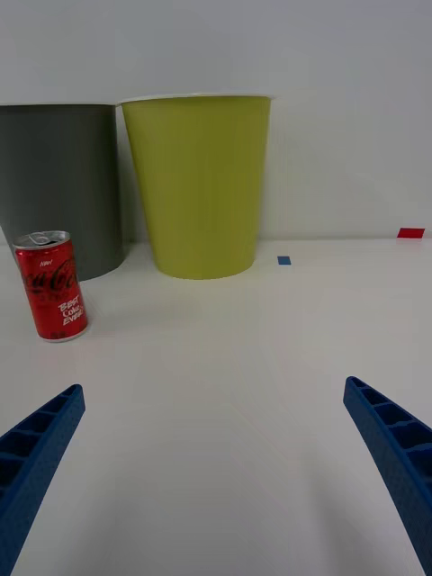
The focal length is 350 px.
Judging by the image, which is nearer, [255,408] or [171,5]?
[255,408]

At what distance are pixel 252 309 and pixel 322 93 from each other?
37.3 cm

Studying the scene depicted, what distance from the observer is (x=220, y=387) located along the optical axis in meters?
0.30

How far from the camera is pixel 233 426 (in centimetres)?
25.7

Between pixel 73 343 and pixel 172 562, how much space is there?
0.24m

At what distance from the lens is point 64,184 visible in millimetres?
438

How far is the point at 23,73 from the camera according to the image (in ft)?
1.77

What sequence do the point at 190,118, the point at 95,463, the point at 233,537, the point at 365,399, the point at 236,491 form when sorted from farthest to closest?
1. the point at 190,118
2. the point at 95,463
3. the point at 236,491
4. the point at 233,537
5. the point at 365,399

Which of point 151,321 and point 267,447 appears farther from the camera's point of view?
point 151,321

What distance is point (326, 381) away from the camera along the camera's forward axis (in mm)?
299

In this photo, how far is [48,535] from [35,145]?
15.21 inches

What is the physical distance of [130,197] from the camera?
0.63 m

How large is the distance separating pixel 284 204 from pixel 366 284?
0.751 feet

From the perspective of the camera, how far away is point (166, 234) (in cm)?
48.2

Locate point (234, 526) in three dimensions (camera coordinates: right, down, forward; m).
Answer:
(0.011, 0.131, 0.193)

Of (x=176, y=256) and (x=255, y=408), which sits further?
(x=176, y=256)

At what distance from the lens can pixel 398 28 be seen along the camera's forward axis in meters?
0.50

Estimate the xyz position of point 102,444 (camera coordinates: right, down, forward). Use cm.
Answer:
(-7.9, 10.9, 24.5)

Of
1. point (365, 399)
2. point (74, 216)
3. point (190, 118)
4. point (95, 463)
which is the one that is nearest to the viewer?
point (365, 399)

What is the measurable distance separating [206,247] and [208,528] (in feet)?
1.11

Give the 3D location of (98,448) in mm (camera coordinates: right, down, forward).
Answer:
(-80, 111, 242)

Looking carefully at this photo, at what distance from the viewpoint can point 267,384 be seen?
296 millimetres

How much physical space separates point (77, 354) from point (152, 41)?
46.6 cm
